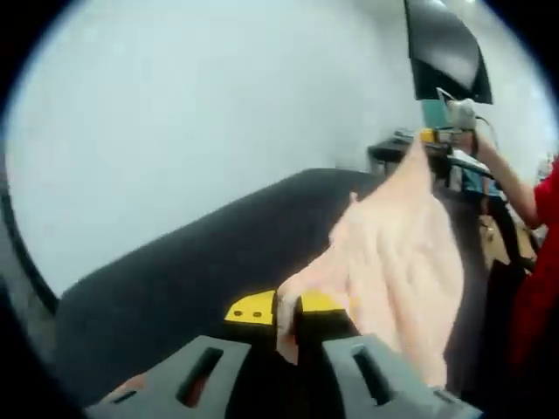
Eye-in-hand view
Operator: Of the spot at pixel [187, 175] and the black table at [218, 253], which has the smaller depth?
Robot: The closer one is the black table at [218, 253].
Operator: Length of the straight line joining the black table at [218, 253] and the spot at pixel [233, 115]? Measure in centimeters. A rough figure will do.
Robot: Roughly 43 centimeters in a straight line.
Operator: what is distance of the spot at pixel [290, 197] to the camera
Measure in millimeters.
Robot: The depth is 551 millimeters.
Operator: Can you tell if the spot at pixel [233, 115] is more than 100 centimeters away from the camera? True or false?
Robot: False.
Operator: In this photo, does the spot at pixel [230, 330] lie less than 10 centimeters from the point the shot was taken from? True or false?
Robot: True.
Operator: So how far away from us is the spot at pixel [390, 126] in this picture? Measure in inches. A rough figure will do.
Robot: Roughly 56 inches.
